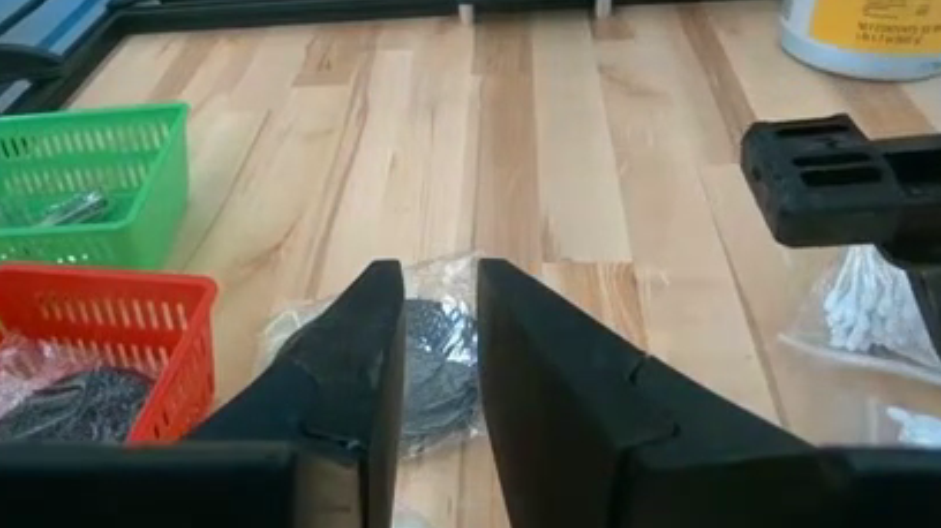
1. Which way should the camera turn, left or right, for the disinfecting wipes canister at column 879, row 3 to leave the frame before whatever is at the centre of the current view does?
1. right
2. left
2
2. Which half of the picture would contain the disinfecting wipes canister at column 879, row 3, right or left, after a flip that keeps the top and bottom edges where they are?
1. right
2. left
2
